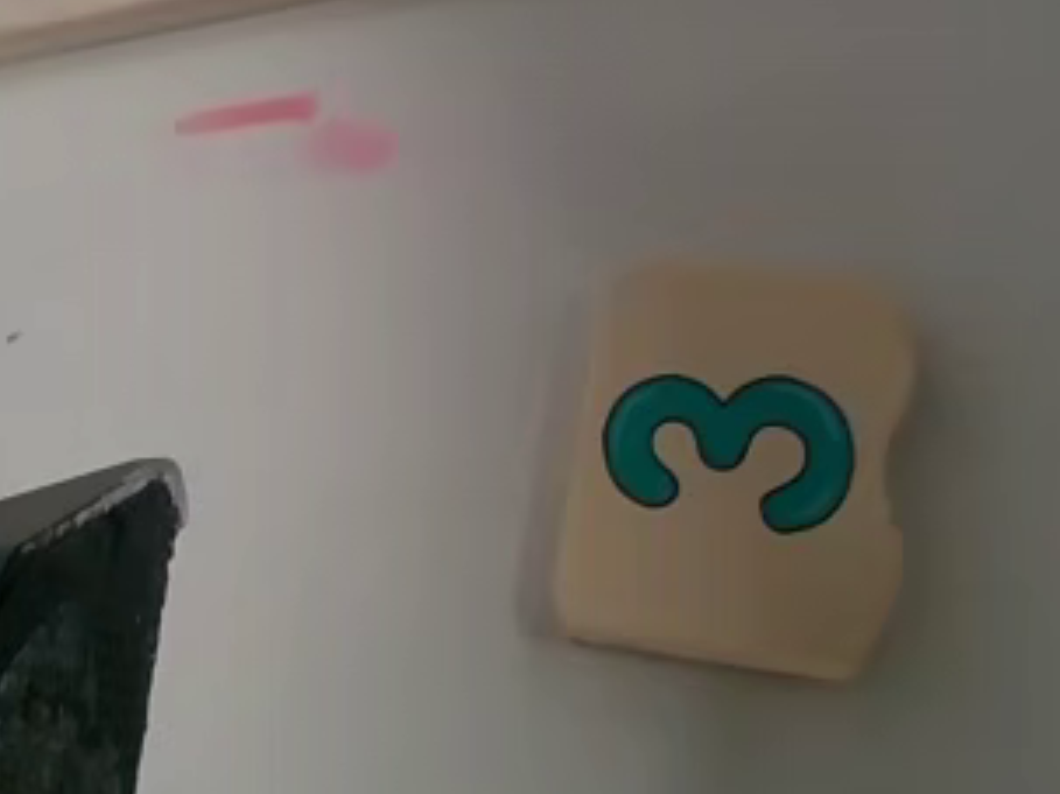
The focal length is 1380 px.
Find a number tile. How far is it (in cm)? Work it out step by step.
Position in the image: (732, 540)
Edges: (579, 443), (884, 486)
Size in the image = sqrt((884 - 579)**2 + (486 - 443)**2) = 308 px
Actual size ~ 2.7 cm
Distance = focal length * actual size / size in the image = 1380 * 2.7 / 308 = 12.1 cm
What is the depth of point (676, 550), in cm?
11.8
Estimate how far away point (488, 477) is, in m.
0.124
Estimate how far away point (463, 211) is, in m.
0.138
